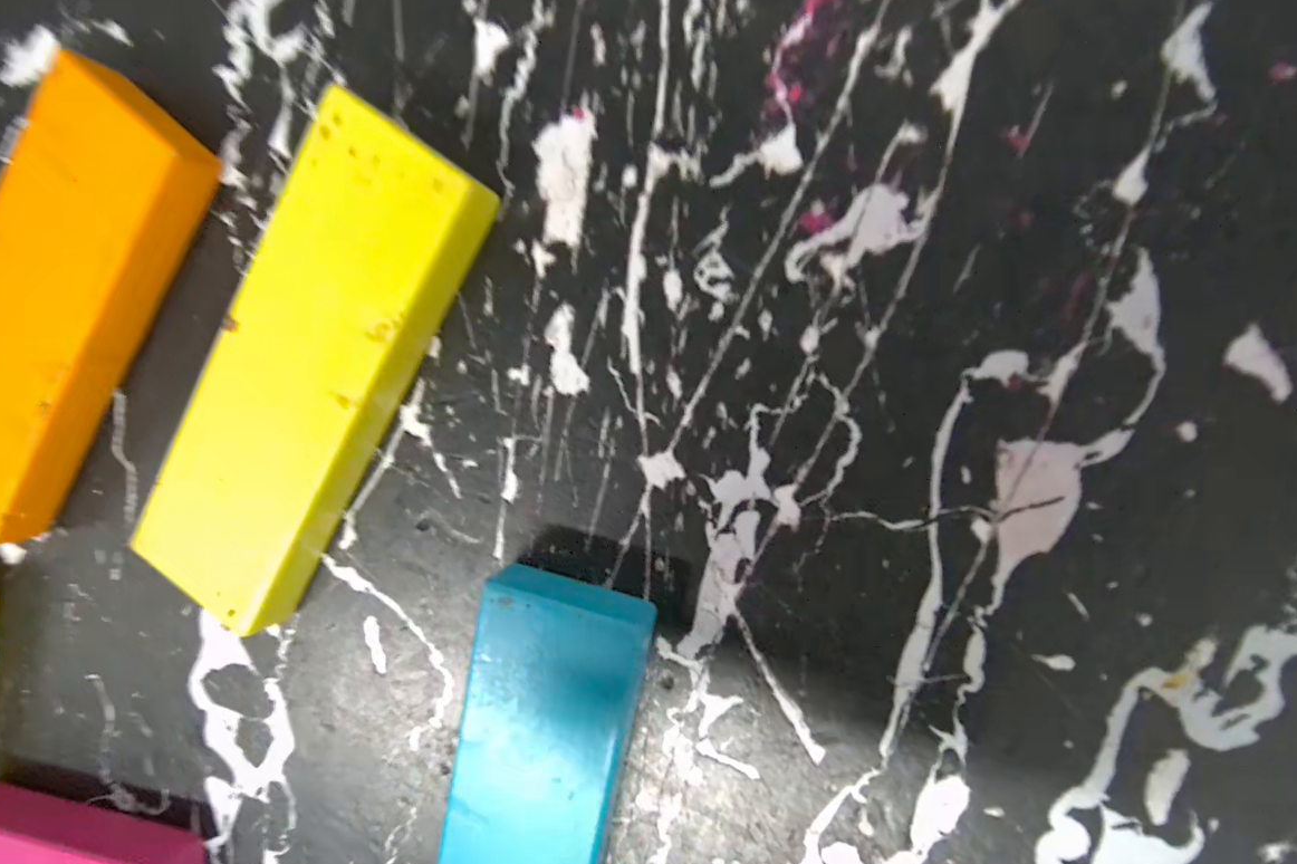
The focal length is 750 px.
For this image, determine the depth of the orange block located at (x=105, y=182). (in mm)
Approx. 134 mm.

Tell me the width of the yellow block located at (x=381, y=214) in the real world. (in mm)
Approx. 33 mm.

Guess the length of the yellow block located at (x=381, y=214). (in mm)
Approx. 90 mm.

